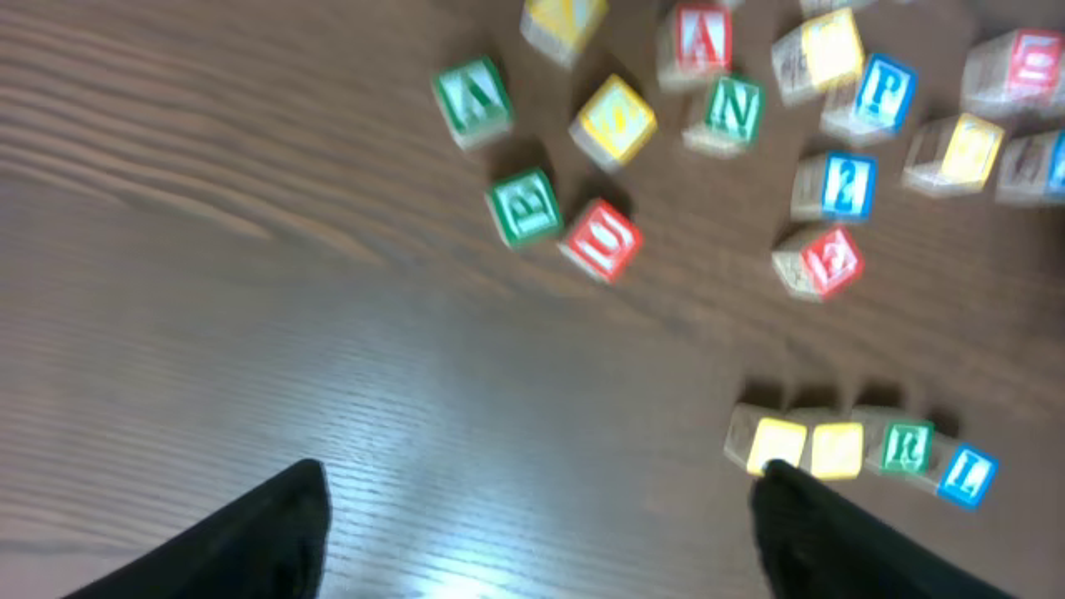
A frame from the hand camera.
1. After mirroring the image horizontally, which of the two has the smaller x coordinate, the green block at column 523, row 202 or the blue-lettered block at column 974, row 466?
the blue-lettered block
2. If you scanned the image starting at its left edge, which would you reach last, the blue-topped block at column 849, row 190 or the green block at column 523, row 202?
the blue-topped block
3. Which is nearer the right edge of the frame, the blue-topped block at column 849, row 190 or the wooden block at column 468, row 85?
the blue-topped block
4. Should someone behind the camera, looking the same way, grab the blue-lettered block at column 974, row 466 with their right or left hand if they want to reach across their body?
left
